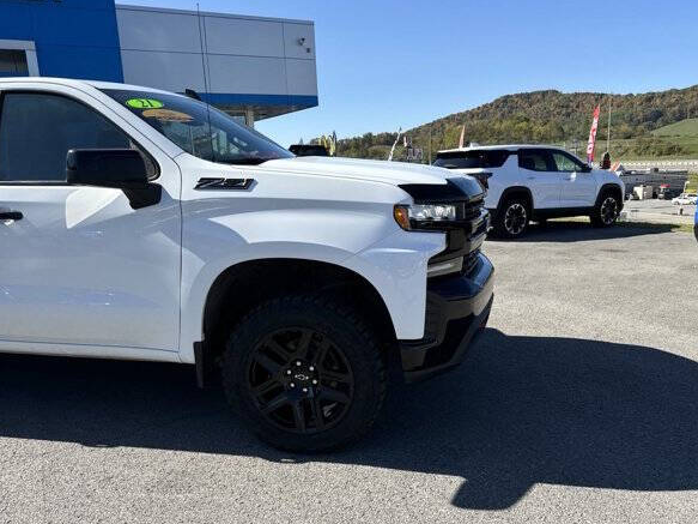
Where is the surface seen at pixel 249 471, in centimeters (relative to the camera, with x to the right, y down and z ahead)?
(-50, 105, 277)

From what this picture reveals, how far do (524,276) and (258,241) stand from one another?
17.8ft

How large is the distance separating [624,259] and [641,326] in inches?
145

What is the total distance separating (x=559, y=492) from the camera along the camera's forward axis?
2.52 meters

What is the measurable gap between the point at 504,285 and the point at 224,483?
485 centimetres

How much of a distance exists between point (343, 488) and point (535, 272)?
18.4 ft

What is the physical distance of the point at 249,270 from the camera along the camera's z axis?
9.31 feet

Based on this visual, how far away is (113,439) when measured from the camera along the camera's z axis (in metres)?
3.11

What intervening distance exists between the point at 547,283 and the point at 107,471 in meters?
5.52

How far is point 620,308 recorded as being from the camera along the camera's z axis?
5.57m

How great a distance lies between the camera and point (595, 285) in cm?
661

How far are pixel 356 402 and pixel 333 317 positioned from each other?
1.48ft

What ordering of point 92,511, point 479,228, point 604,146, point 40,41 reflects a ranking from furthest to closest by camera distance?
point 604,146, point 40,41, point 479,228, point 92,511

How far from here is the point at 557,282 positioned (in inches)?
271

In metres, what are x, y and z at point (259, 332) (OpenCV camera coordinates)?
(-0.45, 0.35, 2.78)

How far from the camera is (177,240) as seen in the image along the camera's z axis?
2789 mm

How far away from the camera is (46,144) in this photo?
3.10m

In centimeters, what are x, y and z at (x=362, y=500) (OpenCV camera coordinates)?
(6, 108, 251)

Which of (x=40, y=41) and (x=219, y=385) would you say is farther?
(x=40, y=41)

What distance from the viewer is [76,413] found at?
3.46 m

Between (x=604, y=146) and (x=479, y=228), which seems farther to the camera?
(x=604, y=146)

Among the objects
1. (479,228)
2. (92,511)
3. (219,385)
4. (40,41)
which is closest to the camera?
(92,511)

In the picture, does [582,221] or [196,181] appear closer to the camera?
[196,181]
